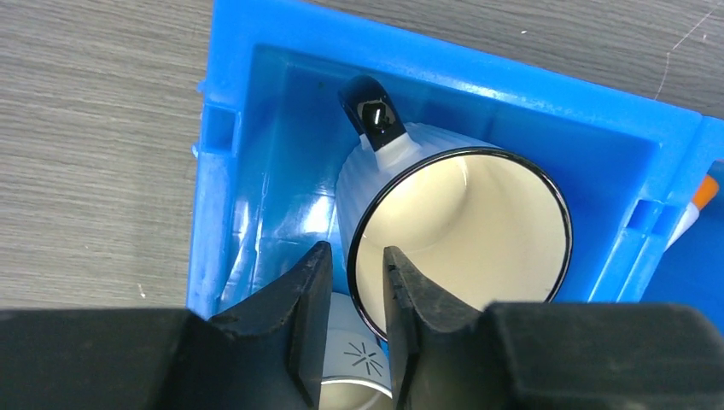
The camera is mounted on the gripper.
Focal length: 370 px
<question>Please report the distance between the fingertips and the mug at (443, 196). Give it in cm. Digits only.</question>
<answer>5.0</answer>
